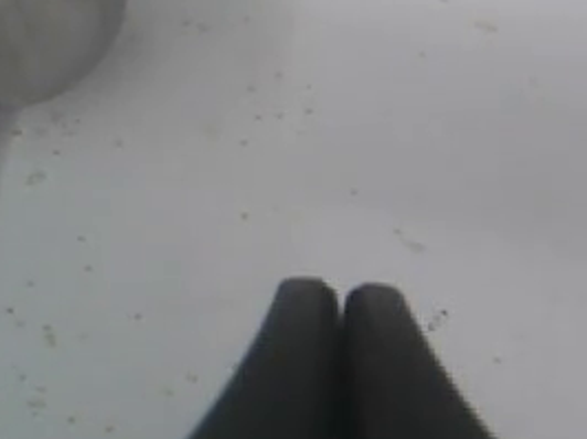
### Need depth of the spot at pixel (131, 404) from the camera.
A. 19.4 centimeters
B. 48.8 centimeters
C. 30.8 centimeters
C

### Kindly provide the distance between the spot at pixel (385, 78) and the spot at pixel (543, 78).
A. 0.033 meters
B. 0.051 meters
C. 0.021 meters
B

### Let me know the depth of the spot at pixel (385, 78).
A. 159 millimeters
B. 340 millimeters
B

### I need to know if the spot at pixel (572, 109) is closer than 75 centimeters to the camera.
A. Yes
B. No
A

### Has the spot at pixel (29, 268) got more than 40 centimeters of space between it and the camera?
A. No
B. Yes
A

